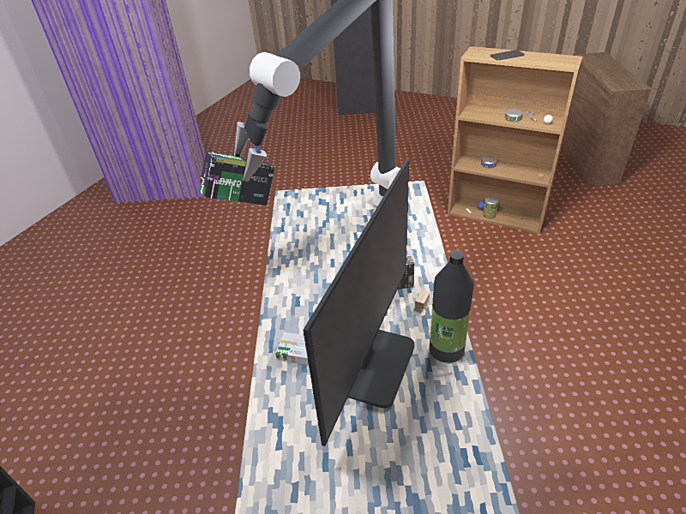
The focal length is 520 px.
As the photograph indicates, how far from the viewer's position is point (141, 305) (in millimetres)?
2634

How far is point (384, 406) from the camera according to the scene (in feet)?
3.861

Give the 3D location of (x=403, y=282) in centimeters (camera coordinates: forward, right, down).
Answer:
(146.2, 17.1, 7.2)

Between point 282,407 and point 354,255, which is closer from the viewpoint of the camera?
point 354,255

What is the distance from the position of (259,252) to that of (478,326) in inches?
49.78

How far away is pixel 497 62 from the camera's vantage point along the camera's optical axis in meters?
2.423

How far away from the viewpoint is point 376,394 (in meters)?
1.200

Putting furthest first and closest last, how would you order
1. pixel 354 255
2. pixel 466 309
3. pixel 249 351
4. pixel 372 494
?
pixel 249 351, pixel 466 309, pixel 372 494, pixel 354 255

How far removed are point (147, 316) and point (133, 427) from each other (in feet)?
2.085

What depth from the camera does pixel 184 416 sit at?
2.116 meters

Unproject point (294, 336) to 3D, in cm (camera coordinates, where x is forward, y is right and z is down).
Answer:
(132.7, -12.4, 20.4)

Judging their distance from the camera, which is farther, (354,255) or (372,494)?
(372,494)

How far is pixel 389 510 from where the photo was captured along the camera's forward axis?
100.8 cm

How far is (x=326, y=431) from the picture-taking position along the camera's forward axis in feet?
3.337

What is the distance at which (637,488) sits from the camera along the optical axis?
5.865 feet

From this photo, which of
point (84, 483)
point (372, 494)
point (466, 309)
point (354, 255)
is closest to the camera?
point (354, 255)

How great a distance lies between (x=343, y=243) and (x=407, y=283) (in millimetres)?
286

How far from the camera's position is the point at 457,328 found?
1.190 metres

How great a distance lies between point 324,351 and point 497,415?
1375mm

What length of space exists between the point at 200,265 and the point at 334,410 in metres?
1.978

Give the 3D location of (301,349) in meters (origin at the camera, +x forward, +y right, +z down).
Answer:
(1.293, -0.104, 0.231)

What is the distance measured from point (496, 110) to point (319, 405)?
2.212m

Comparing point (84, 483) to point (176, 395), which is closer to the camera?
point (84, 483)
